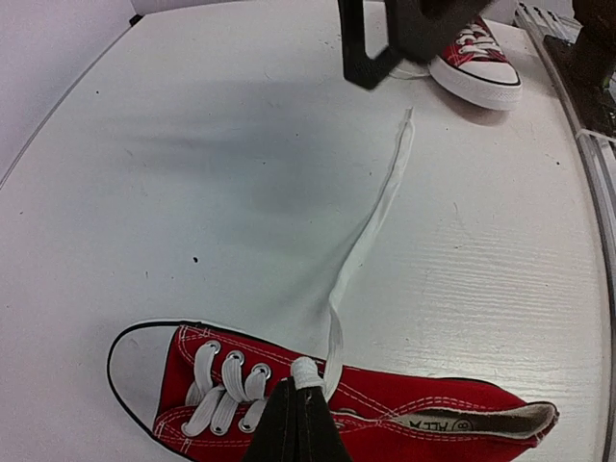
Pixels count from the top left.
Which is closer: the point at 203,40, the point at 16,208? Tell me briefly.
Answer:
Should be the point at 16,208.
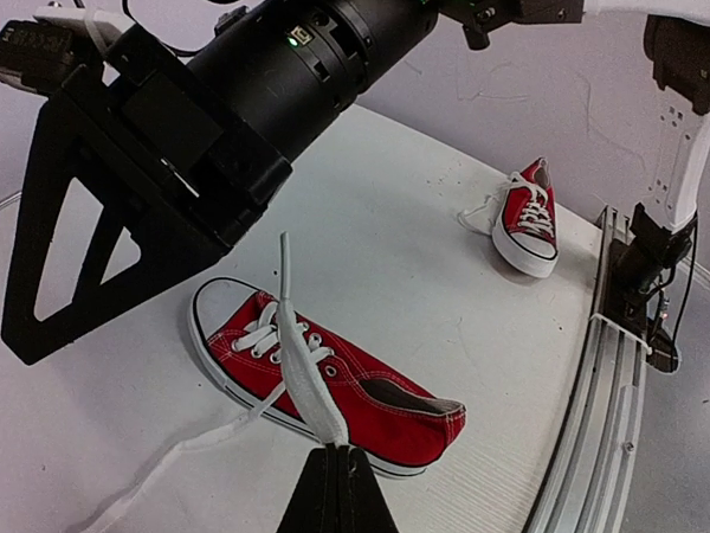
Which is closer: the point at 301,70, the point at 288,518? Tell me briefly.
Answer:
Should be the point at 288,518.
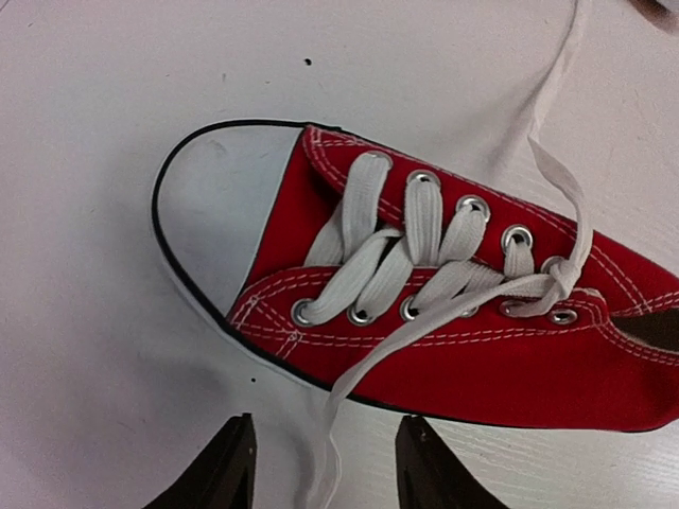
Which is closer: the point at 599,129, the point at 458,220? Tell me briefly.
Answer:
Should be the point at 458,220.
